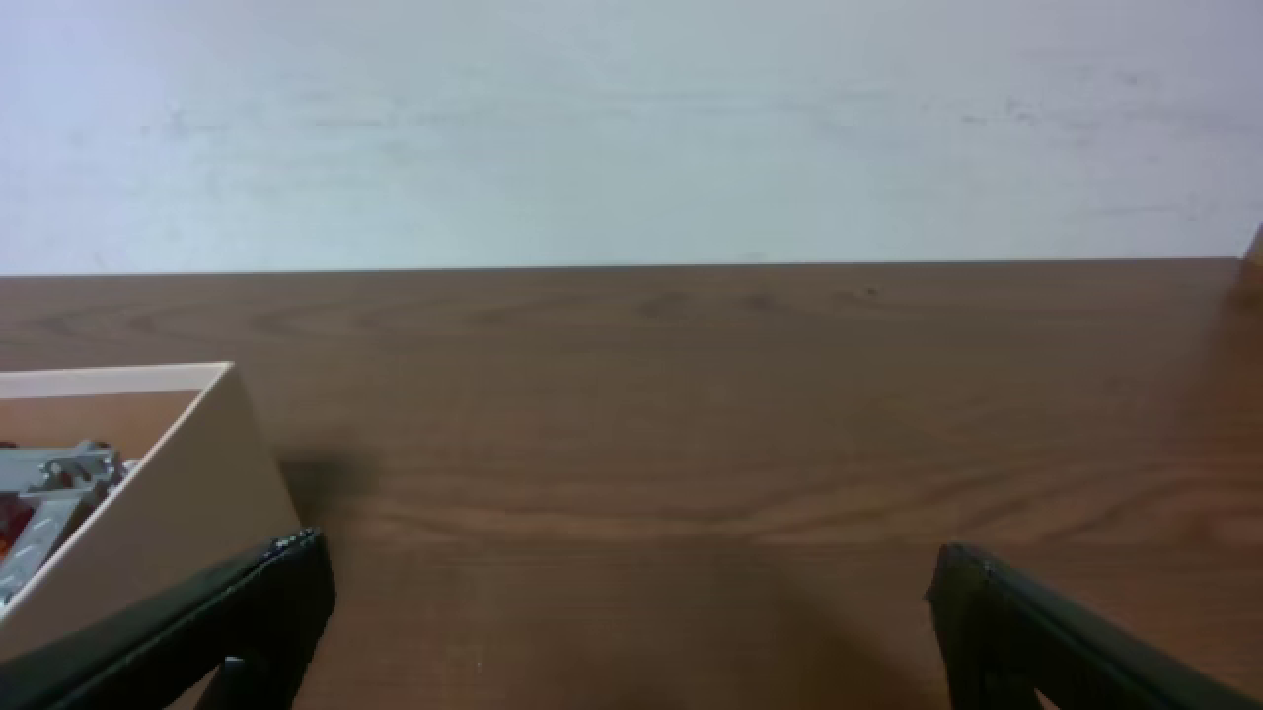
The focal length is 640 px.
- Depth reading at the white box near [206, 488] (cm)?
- 25.8 cm
